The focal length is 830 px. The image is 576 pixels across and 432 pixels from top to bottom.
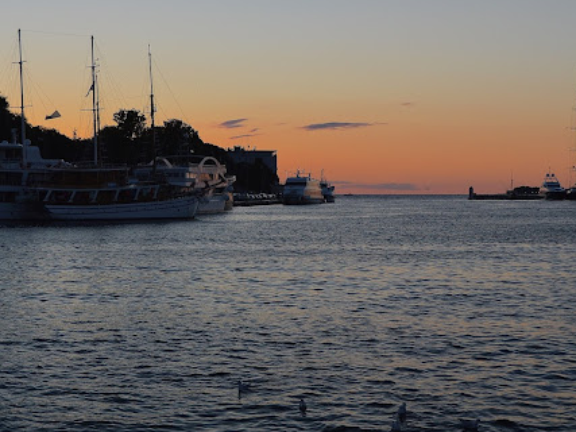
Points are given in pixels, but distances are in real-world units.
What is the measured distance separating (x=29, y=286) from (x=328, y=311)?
53.8 ft

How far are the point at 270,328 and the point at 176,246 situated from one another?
1702 inches

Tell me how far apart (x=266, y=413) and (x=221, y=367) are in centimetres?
454

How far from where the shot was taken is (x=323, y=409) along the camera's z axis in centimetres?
1823

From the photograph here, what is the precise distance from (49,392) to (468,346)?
12.9 metres

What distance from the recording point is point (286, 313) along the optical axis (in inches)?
1287

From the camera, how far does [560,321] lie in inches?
1212

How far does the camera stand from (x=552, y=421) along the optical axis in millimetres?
17537

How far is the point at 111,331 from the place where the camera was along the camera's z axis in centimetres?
2795

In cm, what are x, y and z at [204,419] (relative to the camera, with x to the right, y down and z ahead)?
(-177, 429, 1743)

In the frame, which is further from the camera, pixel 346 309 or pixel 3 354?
pixel 346 309

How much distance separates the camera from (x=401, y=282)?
45.0m

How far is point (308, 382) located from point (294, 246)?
174 feet

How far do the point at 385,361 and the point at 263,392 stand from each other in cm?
492

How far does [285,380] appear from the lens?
20.9 m

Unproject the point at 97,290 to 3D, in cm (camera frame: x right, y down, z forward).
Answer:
(-921, 363, 3974)

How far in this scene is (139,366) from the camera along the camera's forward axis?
22290 millimetres

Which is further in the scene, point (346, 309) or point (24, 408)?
point (346, 309)

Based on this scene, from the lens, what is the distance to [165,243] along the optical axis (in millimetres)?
74101

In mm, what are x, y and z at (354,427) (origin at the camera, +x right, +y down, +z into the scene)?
(1340, 4297, 16955)

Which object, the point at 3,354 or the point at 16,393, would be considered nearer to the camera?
the point at 16,393

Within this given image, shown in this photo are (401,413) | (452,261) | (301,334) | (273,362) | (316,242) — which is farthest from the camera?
(316,242)

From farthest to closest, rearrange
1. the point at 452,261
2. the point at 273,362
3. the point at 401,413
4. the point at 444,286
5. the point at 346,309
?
the point at 452,261
the point at 444,286
the point at 346,309
the point at 273,362
the point at 401,413
